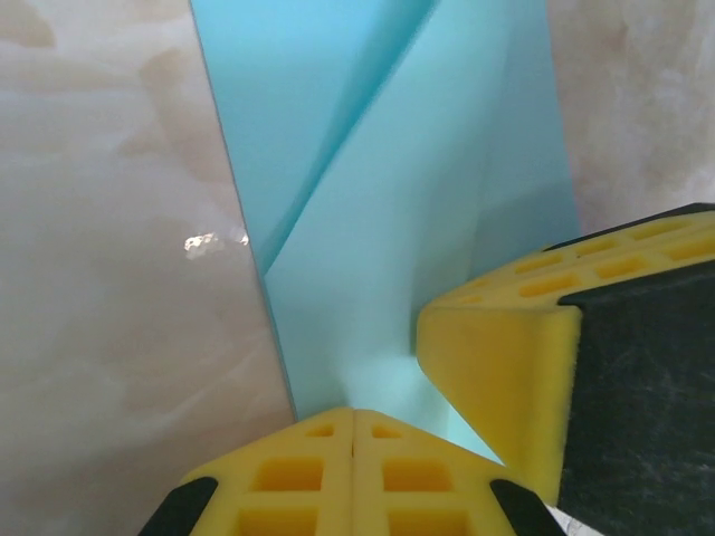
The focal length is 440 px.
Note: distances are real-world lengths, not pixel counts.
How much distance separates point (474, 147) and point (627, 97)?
69 millimetres

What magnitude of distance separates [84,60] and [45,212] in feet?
0.079

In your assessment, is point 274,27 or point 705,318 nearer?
point 705,318

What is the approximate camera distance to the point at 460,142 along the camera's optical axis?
0.346 ft

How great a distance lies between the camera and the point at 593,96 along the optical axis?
0.424 feet

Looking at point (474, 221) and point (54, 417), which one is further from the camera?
point (474, 221)

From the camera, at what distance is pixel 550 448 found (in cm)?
7.0

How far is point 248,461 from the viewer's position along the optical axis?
0.224 ft

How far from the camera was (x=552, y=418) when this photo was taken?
0.068m

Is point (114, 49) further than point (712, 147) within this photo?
No

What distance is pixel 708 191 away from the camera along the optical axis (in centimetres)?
16.9

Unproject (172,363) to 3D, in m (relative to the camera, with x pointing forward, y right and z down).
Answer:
(0.077, -0.031, 0.016)

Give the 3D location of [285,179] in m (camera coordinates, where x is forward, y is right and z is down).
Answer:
(0.084, -0.012, -0.018)

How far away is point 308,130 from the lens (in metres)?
0.086

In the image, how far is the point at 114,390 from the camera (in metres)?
0.073

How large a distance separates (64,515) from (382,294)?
0.227ft

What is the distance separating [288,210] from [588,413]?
0.061 metres
